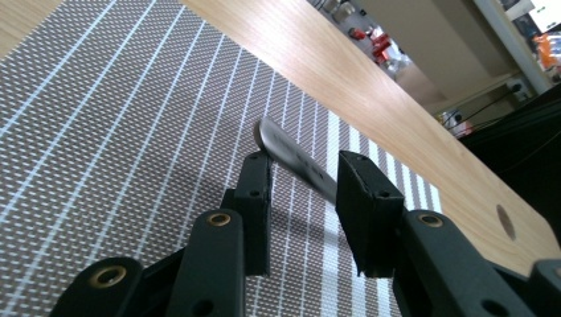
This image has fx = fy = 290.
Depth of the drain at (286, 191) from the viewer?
I can't answer that: there isn't a drain in the photo.
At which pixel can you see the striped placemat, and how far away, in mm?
(118, 132), 113 millimeters
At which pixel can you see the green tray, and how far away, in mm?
I don't see a green tray.
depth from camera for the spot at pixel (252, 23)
Close to 197 millimeters.
